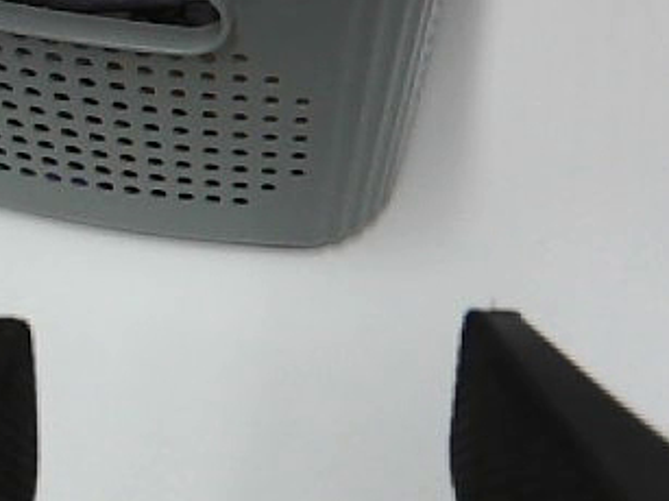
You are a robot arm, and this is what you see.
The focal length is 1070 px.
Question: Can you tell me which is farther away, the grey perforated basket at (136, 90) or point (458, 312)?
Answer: Point (458, 312), I'd say.

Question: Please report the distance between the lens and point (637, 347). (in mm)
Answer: The depth is 418mm.

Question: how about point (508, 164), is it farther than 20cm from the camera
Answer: yes

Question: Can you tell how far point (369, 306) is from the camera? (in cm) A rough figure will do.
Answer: Point (369, 306) sits about 42cm away.

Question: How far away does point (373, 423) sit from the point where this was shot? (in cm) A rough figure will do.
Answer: Maybe 39cm.

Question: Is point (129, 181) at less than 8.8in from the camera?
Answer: no

